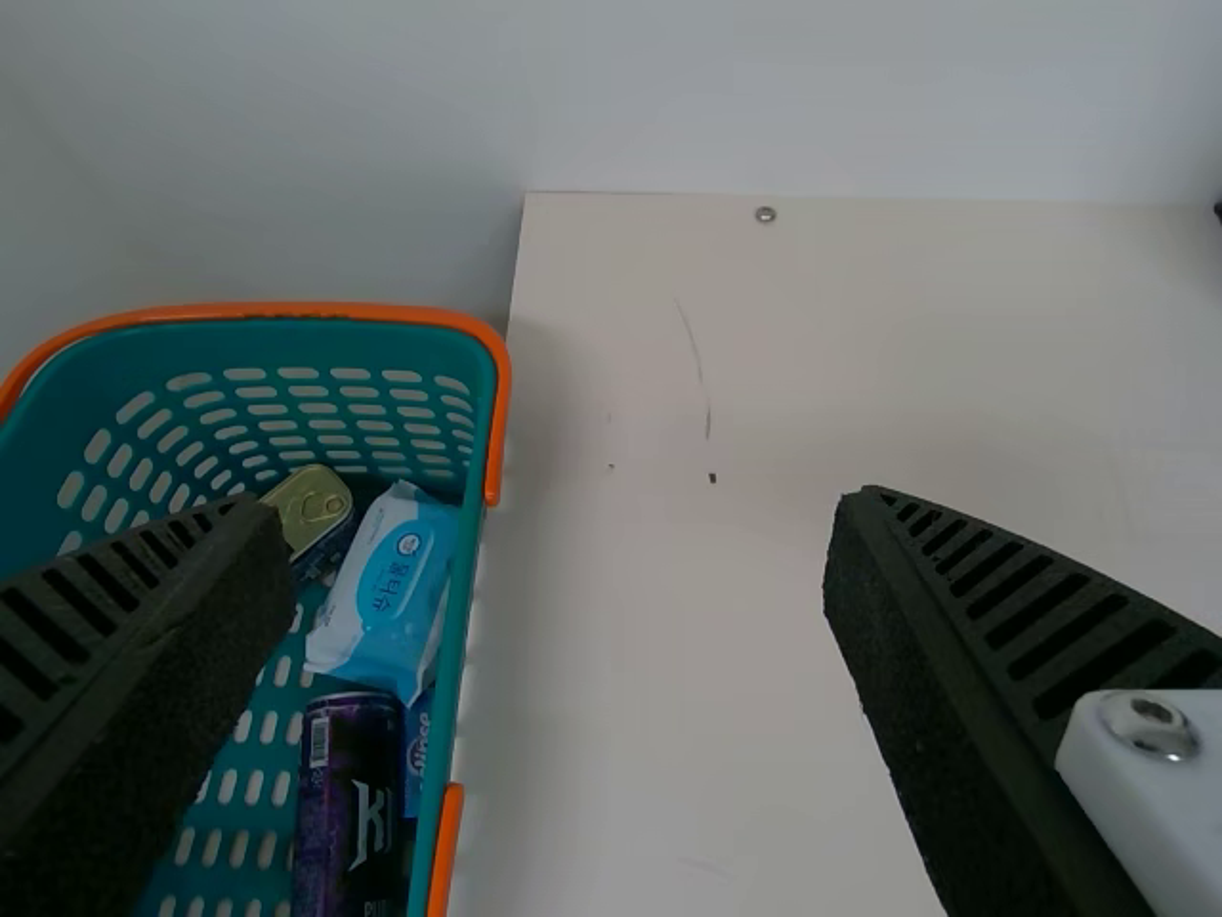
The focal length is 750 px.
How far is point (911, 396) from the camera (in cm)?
44.9
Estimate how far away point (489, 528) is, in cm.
41.5
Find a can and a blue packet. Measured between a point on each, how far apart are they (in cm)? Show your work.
Can: at (350, 803), depth ~ 42.4 cm
Blue packet: at (390, 581), depth ~ 49.5 cm
Gap in the image plane ~ 11.5 cm
Depth gap = 49.5 - 42.4 = 7.1 cm
Straight-line distance = sqrt(gap in the image plane**2 + depth gap**2) = sqrt(11.5**2 + 7.1**2) = 13.5 cm
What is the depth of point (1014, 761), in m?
0.066
